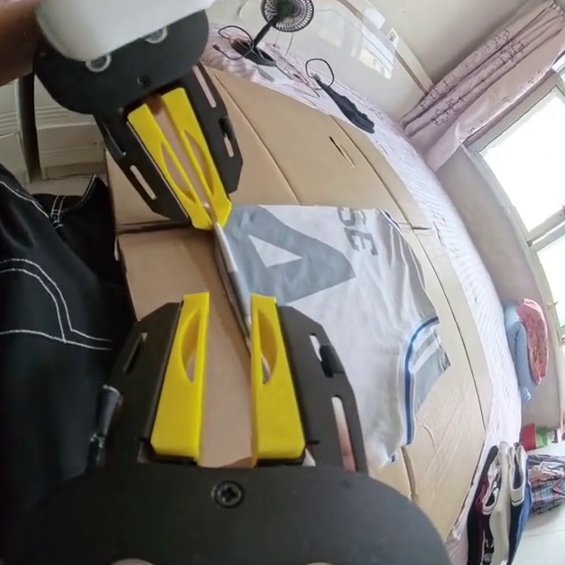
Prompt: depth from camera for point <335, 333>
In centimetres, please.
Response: 42.3 centimetres

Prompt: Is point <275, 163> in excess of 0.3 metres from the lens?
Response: yep

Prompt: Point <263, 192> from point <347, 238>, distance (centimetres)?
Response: 21.6 centimetres

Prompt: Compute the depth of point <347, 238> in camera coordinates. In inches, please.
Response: 22.5 inches

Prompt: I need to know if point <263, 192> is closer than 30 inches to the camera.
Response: yep

